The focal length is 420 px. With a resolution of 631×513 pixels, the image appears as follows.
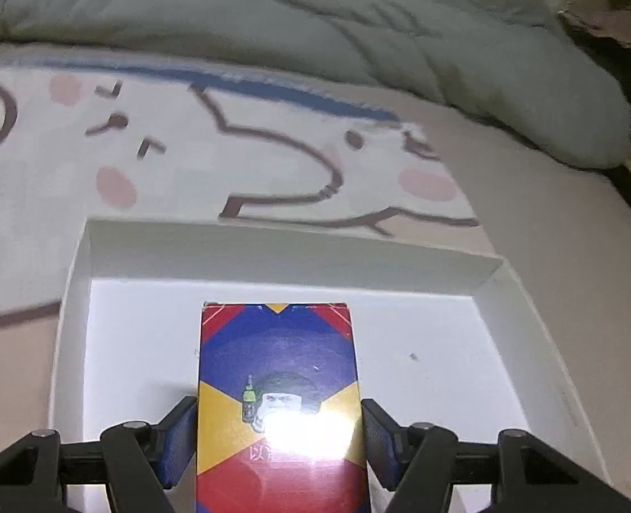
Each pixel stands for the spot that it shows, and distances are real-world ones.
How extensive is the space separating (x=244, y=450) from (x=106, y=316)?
139 mm

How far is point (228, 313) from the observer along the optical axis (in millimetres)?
149

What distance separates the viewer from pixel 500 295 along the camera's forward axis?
32.7cm

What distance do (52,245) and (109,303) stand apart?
0.207 feet

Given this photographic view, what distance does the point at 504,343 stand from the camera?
0.316 m

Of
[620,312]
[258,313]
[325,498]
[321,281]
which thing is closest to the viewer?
[325,498]

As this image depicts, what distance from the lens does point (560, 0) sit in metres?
1.066

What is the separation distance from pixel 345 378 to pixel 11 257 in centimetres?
21.8

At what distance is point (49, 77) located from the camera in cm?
30.9

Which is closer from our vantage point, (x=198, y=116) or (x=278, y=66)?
(x=198, y=116)

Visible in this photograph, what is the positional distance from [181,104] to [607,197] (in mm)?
998

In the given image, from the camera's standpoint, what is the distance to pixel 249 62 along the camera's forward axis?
1.771ft

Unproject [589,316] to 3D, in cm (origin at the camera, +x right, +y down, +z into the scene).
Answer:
(35.9, 6.5, 45.8)

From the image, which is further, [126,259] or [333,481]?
[126,259]

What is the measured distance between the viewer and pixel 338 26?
0.573 m

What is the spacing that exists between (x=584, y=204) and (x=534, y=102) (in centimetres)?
23.1

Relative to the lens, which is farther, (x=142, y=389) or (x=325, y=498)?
(x=142, y=389)

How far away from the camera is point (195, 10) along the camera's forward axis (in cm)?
47.9

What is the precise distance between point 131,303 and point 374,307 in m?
0.166

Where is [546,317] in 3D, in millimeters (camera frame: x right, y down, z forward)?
(257, 60, 410)

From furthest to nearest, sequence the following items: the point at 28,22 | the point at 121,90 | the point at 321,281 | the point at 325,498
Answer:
the point at 28,22
the point at 121,90
the point at 321,281
the point at 325,498

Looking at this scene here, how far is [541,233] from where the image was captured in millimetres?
542

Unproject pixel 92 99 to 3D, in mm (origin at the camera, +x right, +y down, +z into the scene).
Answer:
(-193, -146, 318)
